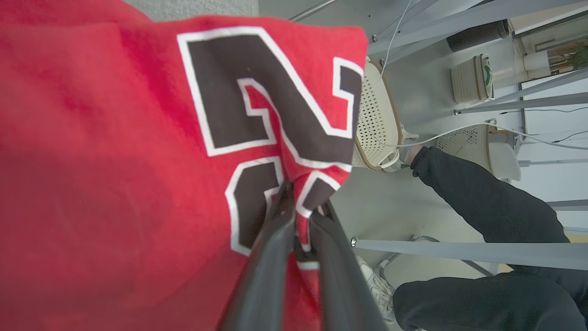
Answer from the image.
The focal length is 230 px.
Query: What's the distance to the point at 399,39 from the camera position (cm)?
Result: 67.5 centimetres
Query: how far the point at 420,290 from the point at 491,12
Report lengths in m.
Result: 0.755 metres
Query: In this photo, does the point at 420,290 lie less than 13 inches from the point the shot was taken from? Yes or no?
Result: no
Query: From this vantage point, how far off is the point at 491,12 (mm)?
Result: 502 millimetres
